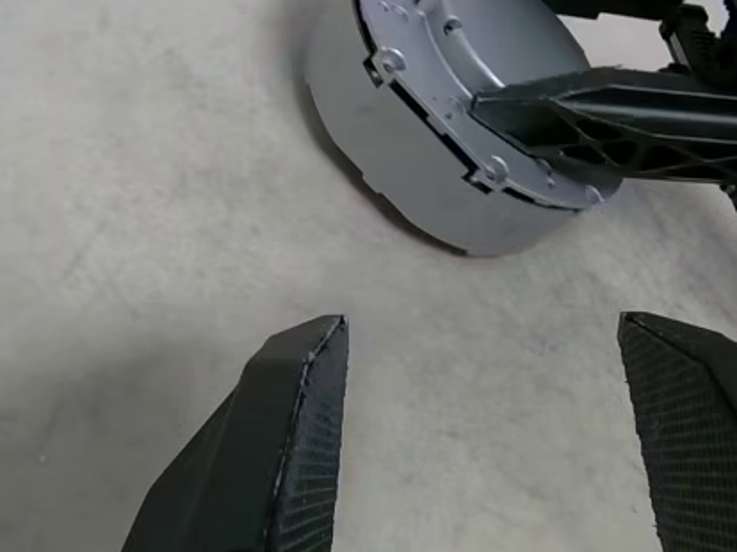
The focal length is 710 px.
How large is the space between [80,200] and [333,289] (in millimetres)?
59

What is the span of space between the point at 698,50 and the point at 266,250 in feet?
0.421

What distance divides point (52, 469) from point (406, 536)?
0.073 m

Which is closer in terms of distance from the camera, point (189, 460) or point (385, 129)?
point (189, 460)

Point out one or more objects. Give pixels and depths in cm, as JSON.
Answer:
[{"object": "motor housing", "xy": [451, 102], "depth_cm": 16.1}]

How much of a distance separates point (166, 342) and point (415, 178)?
0.069 m

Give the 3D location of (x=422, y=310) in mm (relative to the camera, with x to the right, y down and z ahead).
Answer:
(14, 9, 182)

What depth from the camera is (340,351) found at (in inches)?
4.41

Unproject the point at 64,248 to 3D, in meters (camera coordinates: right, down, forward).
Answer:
(-0.060, -0.005, 0.142)

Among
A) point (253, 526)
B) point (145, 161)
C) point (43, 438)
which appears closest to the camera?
point (253, 526)

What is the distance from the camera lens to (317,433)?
80 mm

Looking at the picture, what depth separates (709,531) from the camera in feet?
0.235

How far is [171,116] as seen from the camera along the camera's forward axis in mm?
169

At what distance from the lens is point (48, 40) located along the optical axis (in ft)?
0.532

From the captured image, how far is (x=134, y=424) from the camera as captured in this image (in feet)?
0.433

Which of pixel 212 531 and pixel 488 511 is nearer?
pixel 212 531

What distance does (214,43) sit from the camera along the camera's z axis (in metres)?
0.186

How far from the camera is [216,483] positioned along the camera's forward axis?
0.216ft
